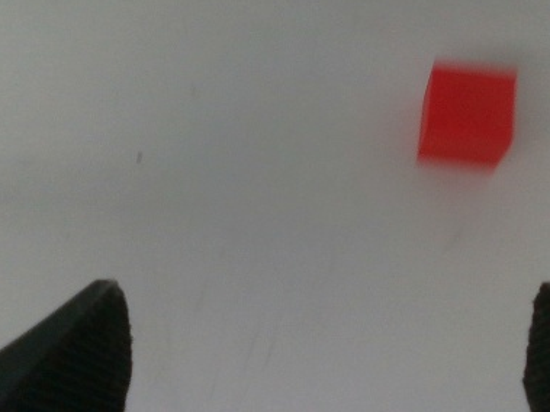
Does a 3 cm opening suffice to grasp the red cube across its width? No.
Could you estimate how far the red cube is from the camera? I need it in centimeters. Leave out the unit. 37.8
